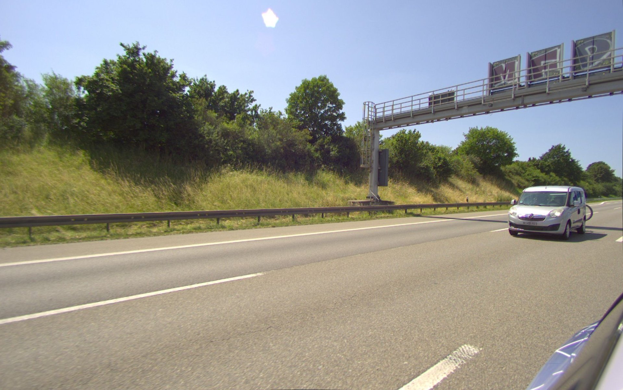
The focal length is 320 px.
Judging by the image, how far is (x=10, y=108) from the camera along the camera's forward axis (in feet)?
54.2

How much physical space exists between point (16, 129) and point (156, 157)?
22.0 feet

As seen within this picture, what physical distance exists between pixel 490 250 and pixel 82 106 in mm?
22063

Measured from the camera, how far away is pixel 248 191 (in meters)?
19.2

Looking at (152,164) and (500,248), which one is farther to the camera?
(152,164)

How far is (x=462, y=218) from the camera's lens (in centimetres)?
1890

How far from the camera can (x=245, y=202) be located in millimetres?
18252

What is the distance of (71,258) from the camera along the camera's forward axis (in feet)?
23.1

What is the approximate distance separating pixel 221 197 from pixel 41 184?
7.84m

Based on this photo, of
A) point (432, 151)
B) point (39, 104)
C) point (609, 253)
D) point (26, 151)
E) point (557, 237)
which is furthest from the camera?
point (432, 151)

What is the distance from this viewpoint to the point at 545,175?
6383 cm

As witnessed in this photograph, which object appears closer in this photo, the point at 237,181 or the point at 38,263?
the point at 38,263

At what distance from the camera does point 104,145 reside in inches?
738

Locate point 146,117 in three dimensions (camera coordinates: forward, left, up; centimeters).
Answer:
(1933, 968, 427)

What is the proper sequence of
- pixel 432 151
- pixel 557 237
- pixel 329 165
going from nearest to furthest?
pixel 557 237
pixel 329 165
pixel 432 151

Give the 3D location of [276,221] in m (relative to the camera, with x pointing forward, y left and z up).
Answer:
(15.32, 1.45, -1.36)

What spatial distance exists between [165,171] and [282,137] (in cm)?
1004

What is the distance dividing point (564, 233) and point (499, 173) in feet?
156

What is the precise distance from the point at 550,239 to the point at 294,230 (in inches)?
343

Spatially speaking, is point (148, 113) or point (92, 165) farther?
point (148, 113)

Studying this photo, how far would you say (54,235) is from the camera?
9854 millimetres

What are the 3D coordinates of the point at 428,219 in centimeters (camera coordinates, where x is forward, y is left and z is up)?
(1852, -694, -154)

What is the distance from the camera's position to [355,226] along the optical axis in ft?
47.1
